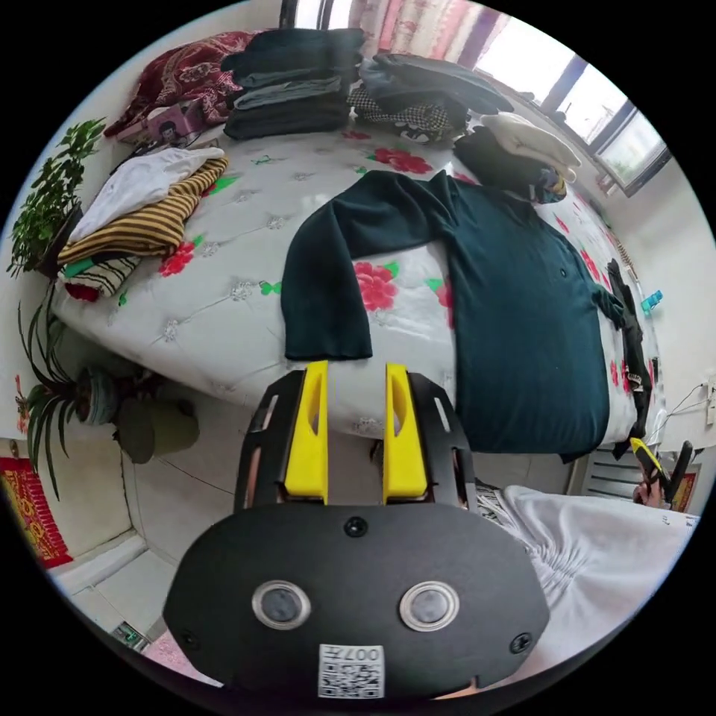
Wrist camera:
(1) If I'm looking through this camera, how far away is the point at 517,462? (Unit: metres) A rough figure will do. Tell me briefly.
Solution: It's 1.10 meters away.
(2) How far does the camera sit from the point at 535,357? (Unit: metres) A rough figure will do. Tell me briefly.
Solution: 0.28 meters, roughly.
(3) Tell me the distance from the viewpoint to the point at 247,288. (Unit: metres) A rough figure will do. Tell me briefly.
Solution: Roughly 0.26 meters.
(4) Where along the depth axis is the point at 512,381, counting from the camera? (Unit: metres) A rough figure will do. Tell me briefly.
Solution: Depth: 0.27 meters.
